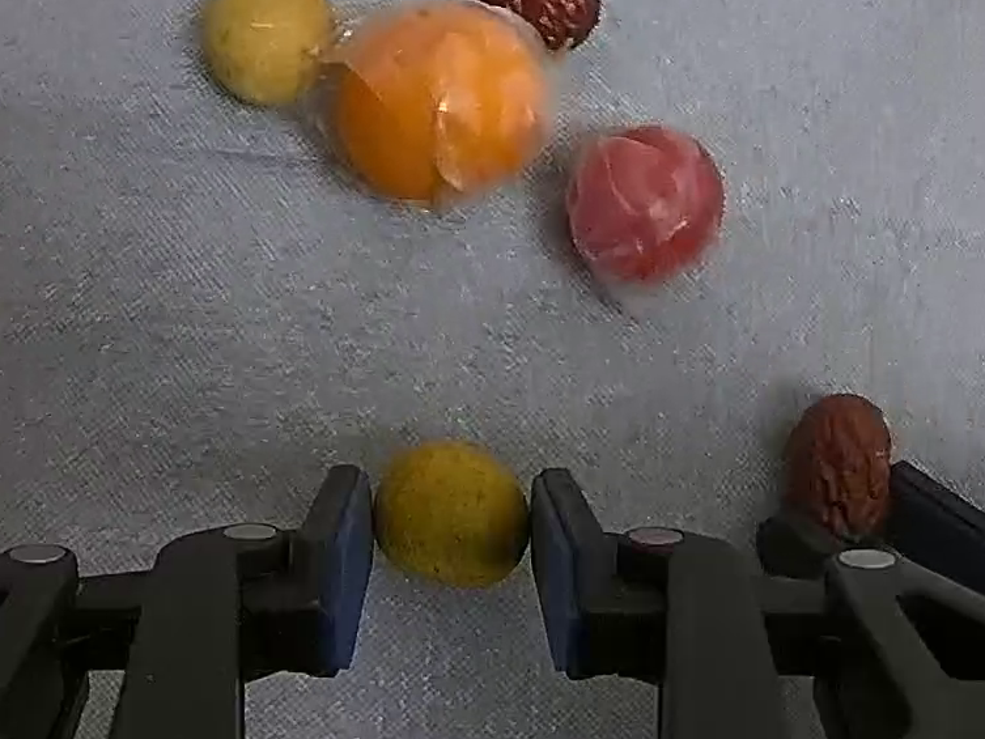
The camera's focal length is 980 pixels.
Query: If a box is put right beside the small yellow-green fruit at pixel (453, 512) on its right-hand side in the picture, is it horizontally closer to the red fruit at pixel (649, 192) than the small yellow-green fruit at pixel (453, 512) is?
A: no B: yes
Result: B: yes
Query: To slide the red fruit at pixel (649, 192) away from the small yellow-green fruit at pixel (453, 512), which way should I push it, left or right, from the camera's view?
A: left B: right
Result: B: right
